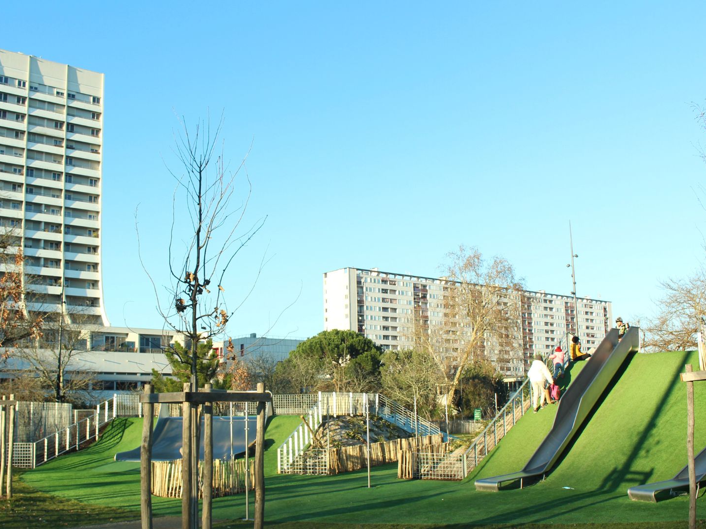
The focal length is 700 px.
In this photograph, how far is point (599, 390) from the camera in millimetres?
18936

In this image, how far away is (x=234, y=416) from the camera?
25.7m

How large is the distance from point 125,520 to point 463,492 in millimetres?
7102

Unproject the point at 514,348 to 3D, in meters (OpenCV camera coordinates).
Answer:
(11.64, 6.12, 50.64)

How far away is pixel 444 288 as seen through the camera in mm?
53615

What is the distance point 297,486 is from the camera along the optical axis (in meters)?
18.9

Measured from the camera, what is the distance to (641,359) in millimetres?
19930

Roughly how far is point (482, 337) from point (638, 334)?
2993cm

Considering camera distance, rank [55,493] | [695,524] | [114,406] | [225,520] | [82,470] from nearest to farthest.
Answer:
[695,524]
[225,520]
[55,493]
[82,470]
[114,406]

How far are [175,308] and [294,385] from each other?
155 ft

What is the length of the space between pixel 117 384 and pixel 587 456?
67585mm

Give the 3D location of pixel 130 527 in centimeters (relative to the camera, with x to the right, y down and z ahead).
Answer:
(-378, 448, 1173)

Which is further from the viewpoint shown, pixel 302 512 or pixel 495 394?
pixel 495 394

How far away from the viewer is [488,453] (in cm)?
1873

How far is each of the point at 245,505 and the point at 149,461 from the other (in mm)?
5339

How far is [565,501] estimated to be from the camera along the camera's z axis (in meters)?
13.2

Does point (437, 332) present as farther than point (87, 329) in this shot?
No

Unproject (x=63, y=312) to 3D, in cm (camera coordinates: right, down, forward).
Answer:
(-2171, 359, 5156)

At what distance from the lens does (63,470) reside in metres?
24.6

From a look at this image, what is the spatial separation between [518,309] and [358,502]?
38.8 m

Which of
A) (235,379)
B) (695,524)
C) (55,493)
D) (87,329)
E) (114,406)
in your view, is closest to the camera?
(695,524)

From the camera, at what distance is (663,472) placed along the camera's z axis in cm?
1450

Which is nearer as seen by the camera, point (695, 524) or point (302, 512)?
point (695, 524)
